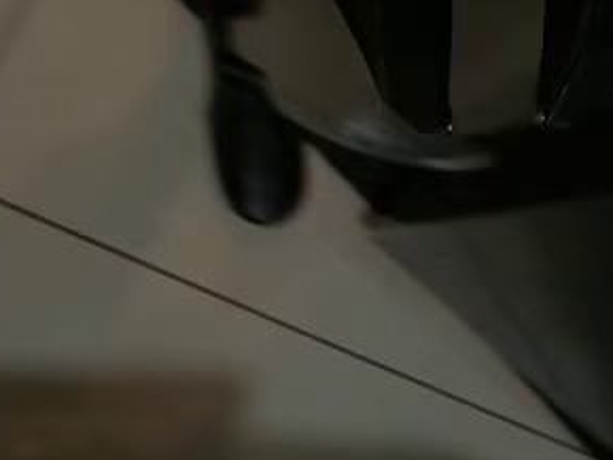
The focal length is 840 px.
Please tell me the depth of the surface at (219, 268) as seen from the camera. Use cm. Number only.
65.3
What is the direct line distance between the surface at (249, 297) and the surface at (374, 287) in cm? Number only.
9.9
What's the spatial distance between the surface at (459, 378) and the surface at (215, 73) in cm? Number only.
31.8
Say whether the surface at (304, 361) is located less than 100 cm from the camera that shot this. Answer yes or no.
yes
